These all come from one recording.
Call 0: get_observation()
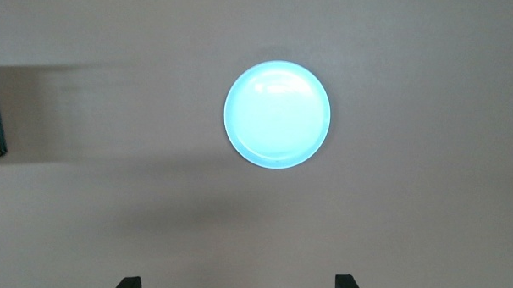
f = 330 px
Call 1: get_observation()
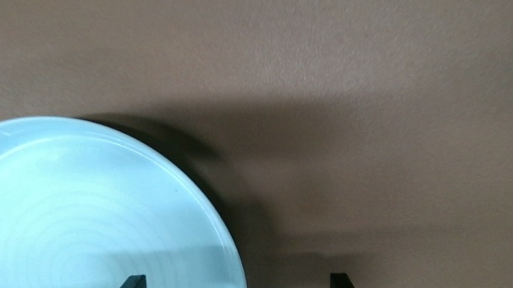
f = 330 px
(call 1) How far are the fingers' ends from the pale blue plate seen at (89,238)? 3.4 inches
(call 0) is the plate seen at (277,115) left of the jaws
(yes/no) no
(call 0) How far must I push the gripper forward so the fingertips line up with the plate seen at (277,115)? 17.1 inches
